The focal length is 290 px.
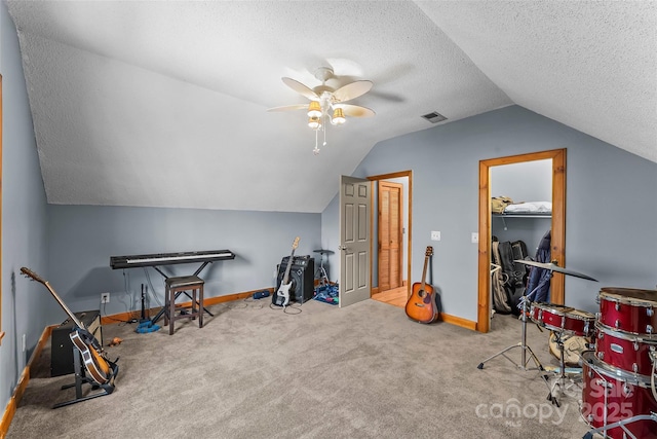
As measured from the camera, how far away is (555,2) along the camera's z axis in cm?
106

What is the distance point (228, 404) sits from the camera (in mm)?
2025

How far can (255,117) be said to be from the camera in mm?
3436

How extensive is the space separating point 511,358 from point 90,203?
489cm

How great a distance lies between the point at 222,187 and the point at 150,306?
1856mm

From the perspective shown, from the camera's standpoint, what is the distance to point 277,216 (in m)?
5.18

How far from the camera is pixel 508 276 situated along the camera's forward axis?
13.7 feet

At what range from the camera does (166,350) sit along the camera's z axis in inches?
112

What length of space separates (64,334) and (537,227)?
569cm

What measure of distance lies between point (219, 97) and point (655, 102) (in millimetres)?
3271

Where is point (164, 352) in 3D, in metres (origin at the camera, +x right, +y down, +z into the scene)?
(-1.59, 1.28, 2.79)

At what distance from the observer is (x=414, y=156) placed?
4156mm

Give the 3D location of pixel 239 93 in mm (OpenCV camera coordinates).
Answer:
(-923, -1312, 2998)

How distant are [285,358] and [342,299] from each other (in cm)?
170

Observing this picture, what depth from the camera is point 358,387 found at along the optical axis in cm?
224

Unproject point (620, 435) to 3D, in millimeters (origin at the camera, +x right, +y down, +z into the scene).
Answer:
(1598, 1179, 1578)

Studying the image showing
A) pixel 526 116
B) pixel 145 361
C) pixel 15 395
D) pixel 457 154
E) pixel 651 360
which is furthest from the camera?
pixel 457 154

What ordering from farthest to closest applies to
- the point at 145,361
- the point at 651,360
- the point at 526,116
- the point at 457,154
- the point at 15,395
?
the point at 457,154, the point at 526,116, the point at 145,361, the point at 15,395, the point at 651,360

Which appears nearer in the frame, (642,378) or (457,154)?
(642,378)

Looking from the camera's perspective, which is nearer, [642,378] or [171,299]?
[642,378]

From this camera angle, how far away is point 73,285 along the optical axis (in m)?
3.38

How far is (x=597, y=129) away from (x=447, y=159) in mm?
1579
